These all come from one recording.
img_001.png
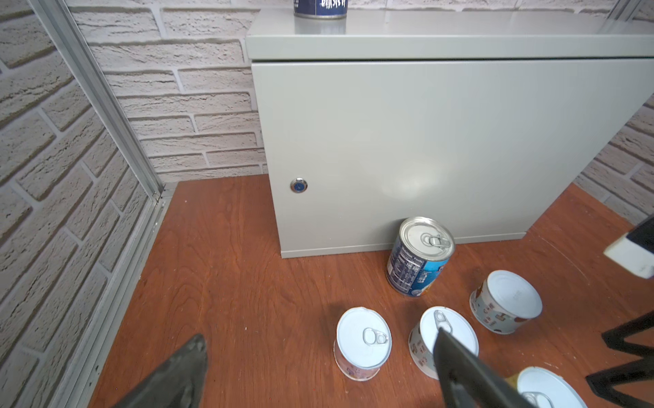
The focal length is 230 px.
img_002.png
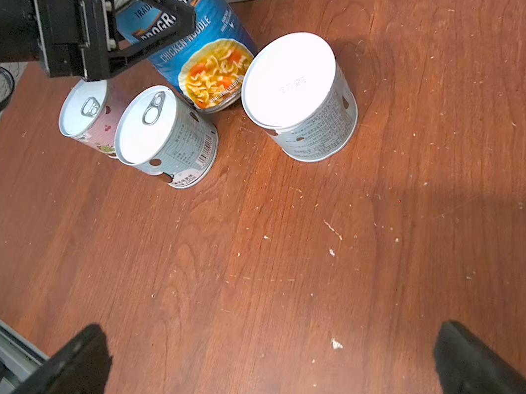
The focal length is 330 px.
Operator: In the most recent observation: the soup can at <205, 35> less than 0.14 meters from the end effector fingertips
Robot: No.
